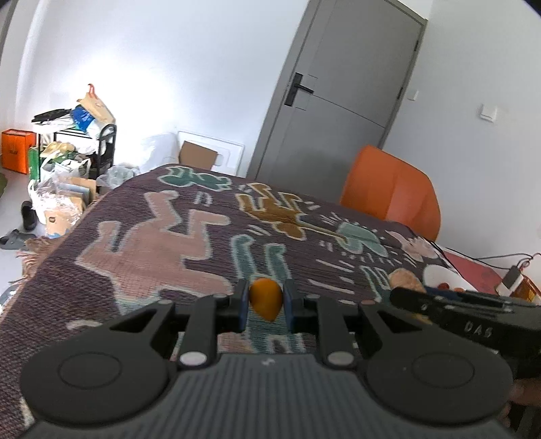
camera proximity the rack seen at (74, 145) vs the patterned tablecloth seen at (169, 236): the patterned tablecloth
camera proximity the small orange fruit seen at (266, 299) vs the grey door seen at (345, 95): the small orange fruit
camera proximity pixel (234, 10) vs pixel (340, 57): pixel (234, 10)
